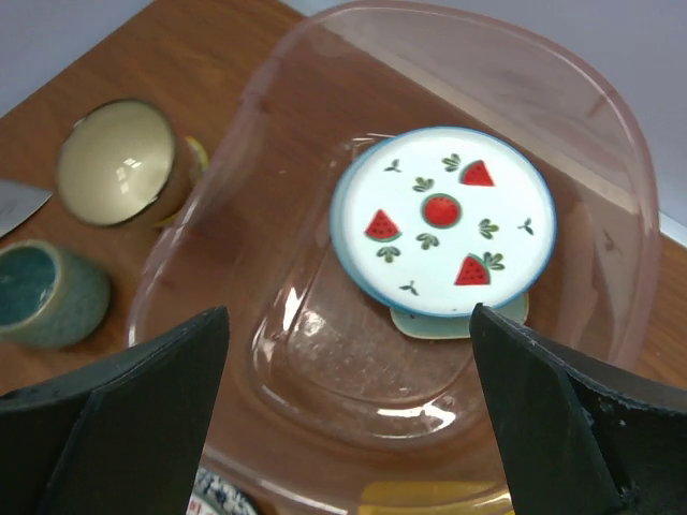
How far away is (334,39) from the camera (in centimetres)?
39.9

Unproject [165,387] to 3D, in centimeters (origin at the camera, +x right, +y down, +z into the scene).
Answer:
(-4.4, 2.9, 9.9)

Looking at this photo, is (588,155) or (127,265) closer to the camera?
(588,155)

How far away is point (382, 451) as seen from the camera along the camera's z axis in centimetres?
39.9

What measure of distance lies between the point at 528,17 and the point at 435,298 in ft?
0.952

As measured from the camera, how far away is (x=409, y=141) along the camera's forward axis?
453 mm

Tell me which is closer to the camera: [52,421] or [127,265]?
[52,421]

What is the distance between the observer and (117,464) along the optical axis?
0.261 ft

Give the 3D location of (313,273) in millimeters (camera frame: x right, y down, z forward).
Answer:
(-42, 10, 469)

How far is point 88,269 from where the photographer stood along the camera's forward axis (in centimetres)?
43.9

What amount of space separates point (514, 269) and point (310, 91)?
35.6cm

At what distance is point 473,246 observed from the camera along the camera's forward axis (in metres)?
0.410

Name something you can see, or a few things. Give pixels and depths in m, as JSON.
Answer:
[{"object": "plate", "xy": [442, 220], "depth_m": 0.423}]

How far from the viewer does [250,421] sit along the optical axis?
420 mm

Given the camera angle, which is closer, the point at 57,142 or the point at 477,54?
the point at 477,54

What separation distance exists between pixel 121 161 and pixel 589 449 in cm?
48.7

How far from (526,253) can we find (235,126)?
28.9 centimetres

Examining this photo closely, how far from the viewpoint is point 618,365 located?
26.3cm
